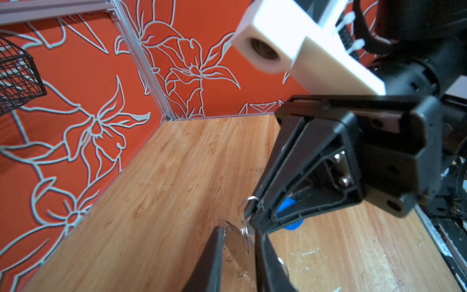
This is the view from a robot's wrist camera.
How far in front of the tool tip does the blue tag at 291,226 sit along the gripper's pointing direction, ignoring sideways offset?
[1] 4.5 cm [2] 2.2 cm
2
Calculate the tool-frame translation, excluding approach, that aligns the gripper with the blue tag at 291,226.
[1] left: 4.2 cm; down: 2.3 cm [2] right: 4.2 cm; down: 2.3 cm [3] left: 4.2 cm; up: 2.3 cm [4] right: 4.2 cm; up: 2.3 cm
2
